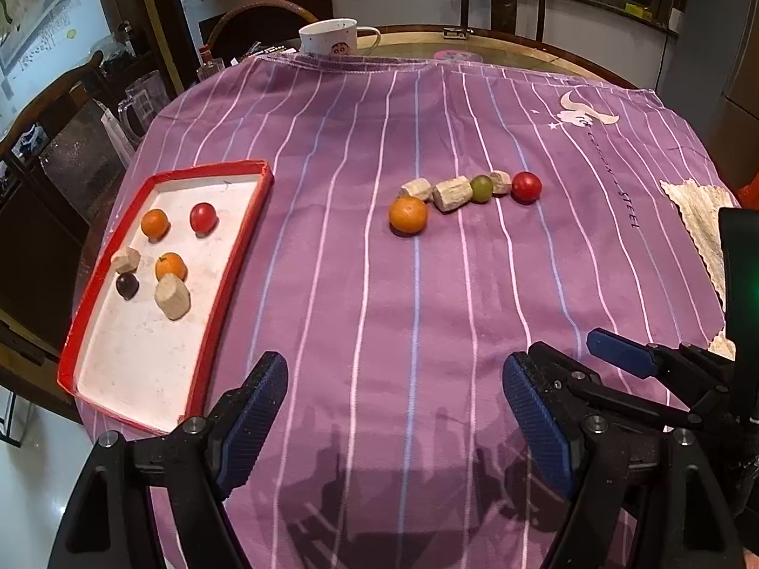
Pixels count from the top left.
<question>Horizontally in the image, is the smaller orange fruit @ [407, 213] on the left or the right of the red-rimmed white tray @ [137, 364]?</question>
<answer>right</answer>
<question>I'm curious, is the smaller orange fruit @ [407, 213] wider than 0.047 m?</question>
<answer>no</answer>
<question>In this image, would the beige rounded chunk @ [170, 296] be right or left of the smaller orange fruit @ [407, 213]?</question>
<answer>left</answer>
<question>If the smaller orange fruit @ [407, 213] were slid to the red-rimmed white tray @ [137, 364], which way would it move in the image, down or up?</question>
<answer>down</answer>
